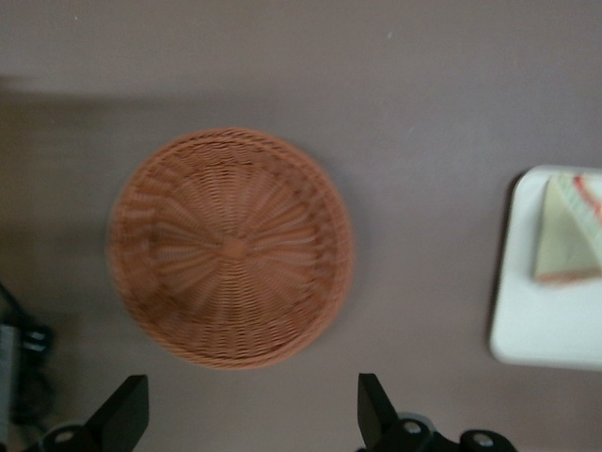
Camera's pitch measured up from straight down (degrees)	7
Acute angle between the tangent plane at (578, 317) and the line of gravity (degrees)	89
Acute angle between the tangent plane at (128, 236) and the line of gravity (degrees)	30
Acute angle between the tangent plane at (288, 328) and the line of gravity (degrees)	36
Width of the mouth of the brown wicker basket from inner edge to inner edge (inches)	10.8
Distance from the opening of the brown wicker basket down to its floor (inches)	1.9
